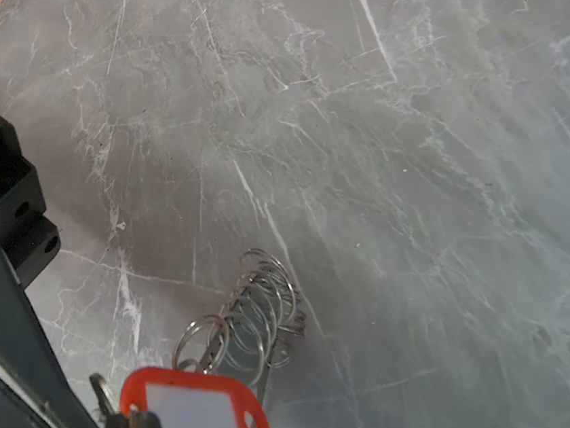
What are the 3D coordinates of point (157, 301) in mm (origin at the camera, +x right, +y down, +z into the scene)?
(-81, 52, 286)

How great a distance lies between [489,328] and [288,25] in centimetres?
23.9

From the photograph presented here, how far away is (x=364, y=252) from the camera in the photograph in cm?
28.5

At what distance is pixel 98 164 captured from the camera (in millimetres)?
346

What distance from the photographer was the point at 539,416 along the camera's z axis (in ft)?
0.802

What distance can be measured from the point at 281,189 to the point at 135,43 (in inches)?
8.35

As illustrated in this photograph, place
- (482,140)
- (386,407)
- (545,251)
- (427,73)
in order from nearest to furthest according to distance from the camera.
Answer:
(386,407) < (545,251) < (482,140) < (427,73)

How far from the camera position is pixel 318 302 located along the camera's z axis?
275 millimetres

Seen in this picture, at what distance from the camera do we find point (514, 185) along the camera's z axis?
0.960 feet

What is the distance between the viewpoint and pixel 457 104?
32.1 cm

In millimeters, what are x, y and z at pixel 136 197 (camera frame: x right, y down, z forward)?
(-109, -11, 325)

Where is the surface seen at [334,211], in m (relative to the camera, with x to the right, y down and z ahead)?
(0.025, -0.002, 0.299)

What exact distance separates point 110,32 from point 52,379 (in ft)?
1.285

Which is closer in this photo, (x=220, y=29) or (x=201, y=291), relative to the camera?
(x=201, y=291)

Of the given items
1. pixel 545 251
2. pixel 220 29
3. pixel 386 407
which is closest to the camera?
pixel 386 407

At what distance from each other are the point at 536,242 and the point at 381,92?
0.118 meters

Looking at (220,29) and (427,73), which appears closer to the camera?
(427,73)

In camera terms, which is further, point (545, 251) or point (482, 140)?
point (482, 140)

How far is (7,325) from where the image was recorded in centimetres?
10.6

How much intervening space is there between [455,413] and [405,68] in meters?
0.196

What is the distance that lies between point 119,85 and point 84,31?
0.103m

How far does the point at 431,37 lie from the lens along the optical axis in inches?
13.70

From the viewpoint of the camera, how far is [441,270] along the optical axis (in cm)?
27.7
